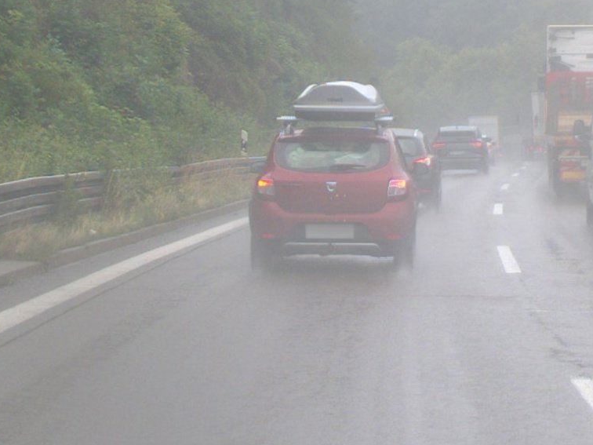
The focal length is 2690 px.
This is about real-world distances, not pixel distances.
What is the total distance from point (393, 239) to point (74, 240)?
11.5 ft

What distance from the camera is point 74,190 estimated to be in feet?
108

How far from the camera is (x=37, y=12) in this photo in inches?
2144

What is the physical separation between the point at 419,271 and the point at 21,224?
4.87 m

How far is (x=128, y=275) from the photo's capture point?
86.5ft

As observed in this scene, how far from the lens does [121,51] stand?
6100 centimetres

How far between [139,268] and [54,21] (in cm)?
2772

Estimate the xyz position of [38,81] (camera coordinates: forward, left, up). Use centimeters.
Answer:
(5036, 483, 263)

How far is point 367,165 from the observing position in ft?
87.8

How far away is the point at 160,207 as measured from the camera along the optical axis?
122 feet

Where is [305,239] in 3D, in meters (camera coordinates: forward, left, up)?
(26.68, -0.09, -0.17)

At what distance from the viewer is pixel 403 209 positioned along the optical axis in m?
26.8

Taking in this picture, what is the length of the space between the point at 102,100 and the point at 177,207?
15034 millimetres

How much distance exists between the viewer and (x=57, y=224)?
30215mm

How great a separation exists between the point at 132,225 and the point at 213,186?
12363mm

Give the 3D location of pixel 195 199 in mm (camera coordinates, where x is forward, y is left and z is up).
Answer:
(39474, 1474, 332)

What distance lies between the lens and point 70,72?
2045 inches
